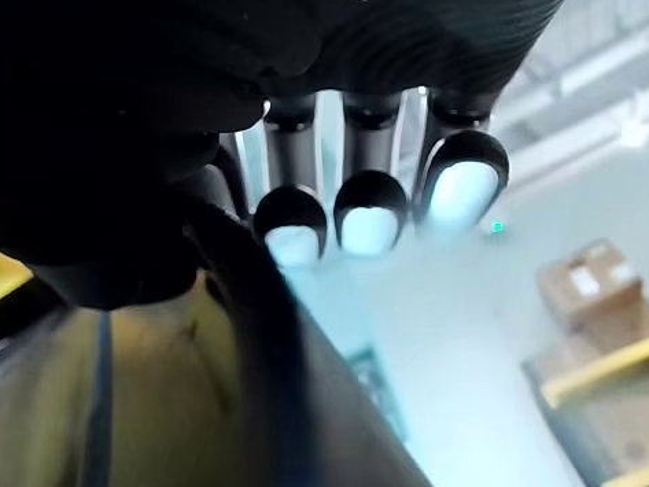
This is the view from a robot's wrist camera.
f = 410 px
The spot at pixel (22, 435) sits 4.8 inches from the camera.
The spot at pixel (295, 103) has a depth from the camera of 4.4 inches.
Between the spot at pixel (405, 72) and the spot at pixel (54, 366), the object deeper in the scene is the spot at pixel (54, 366).
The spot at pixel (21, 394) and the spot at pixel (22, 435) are 0.7 inches apart.
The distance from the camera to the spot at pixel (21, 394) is 5.2 inches.
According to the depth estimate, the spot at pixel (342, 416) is 2.4 inches from the camera.
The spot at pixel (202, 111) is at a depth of 2.4 inches.
